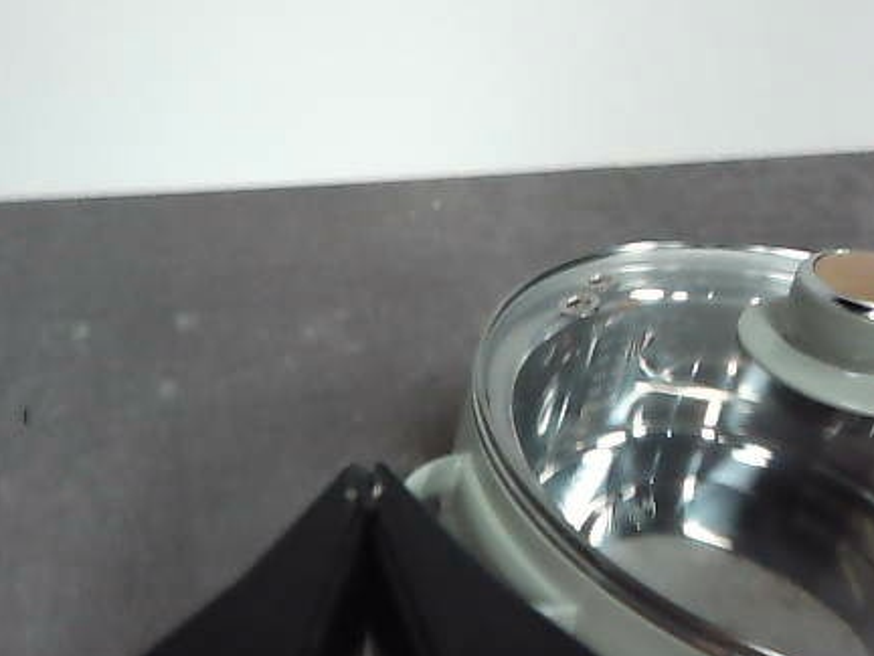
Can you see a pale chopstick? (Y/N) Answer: N
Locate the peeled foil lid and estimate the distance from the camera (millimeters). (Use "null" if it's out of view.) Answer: null
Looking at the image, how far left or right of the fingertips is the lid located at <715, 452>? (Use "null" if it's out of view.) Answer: right 157mm
